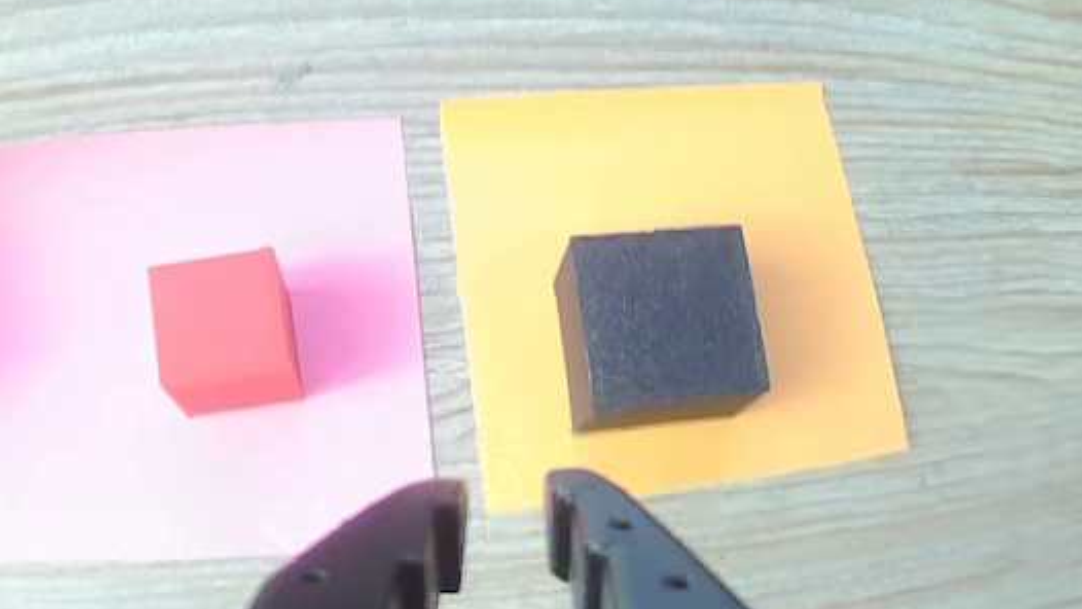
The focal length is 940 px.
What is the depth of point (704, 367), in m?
0.269
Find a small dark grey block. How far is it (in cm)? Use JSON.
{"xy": [663, 328], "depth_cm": 27.2}
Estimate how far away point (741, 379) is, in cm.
26.8
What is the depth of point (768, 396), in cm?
29.9
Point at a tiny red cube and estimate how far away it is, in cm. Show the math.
Position in the image: (223, 332)
Edge pixels: (157, 344), (293, 321)
Apparent size = sqrt((293 - 157)^2 + (344 - 321)^2) = 138 px
True size ≈ 4.1 cm
Depth = focal length * true size / apparent size = 940 * 4.1 / 138 = 27.9 cm
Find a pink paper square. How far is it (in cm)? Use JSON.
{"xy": [66, 385], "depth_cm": 29.5}
